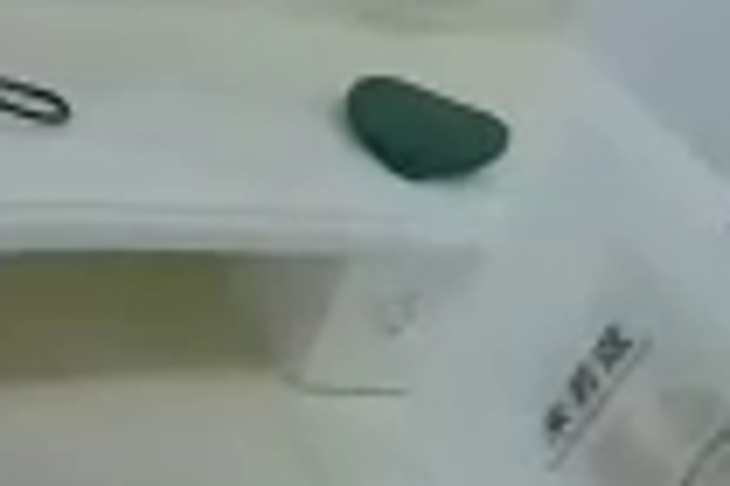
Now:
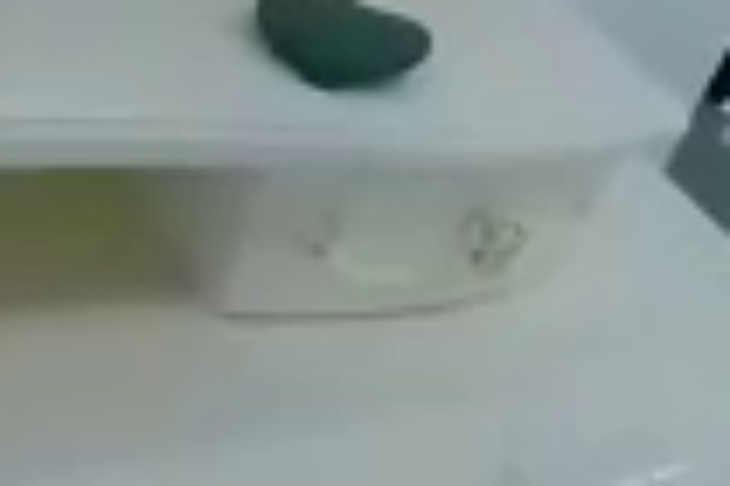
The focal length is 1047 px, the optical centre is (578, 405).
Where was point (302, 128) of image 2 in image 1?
[387, 216]
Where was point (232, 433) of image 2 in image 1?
out of view
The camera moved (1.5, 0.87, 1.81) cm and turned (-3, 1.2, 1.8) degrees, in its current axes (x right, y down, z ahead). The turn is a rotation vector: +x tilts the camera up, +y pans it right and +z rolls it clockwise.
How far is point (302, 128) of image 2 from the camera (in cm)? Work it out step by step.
Same point in image 1: (387, 216)
Lens distortion: too large to triangulate
Estimated depth ≈ 29.1 cm
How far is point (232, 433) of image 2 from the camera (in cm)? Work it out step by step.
Same point in image 1: out of view, so can't triangulate
Estimated depth ≈ 31.9 cm
